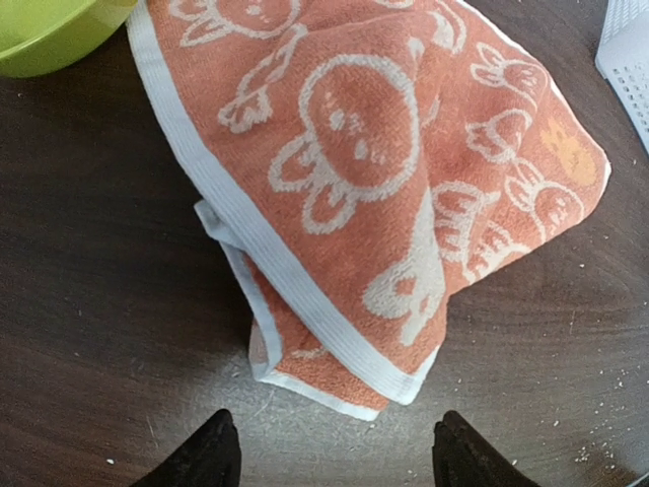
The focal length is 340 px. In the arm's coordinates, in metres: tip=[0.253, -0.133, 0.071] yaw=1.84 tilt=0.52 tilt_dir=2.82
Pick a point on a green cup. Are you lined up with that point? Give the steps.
Green cup: pixel (88, 20)
Where the gripper would land: (304, 381)
Gap right in the image ≈ -0.092 m
Gap up in the image ≈ 0.141 m
Image right, in the arm's axes = (cos(yaw), sin(yaw)) = (cos(1.84), sin(1.84)) = (-0.266, 0.964)
Image up, in the arm's axes = (-sin(yaw), cos(yaw)) = (-0.964, -0.266)
Move = gap right × image right + gap up × image up = -0.092 × (-0.266, 0.964) + 0.141 × (-0.964, -0.266) = (-0.111, -0.126) m
New position = tip + move = (0.253, -0.133) + (-0.111, -0.126) = (0.142, -0.259) m
Length of the move = √((-0.111)² + (-0.126)²) = 0.168 m
Lined up (within 0.02 m)? 0.168 ≥ 0.02, so no
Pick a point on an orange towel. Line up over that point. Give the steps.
Orange towel: pixel (379, 151)
Where the gripper would land: (304, 381)
Gap right in the image ≈ 0.016 m
Gap up in the image ≈ 0.085 m
Image right, in the arm's axes = (cos(yaw), sin(yaw)) = (cos(1.84), sin(1.84)) = (-0.266, 0.964)
Image up, in the arm's axes = (-sin(yaw), cos(yaw)) = (-0.964, -0.266)
Move = gap right × image right + gap up × image up = 0.016 × (-0.266, 0.964) + 0.085 × (-0.964, -0.266) = (-0.086, -0.007) m
New position = tip + move = (0.253, -0.133) + (-0.086, -0.007) = (0.167, -0.140) m
Length of the move = √((-0.086)² + (-0.007)²) = 0.086 m
Lined up to begin with (within 0.02 m)? 0.086 ≥ 0.02, so no
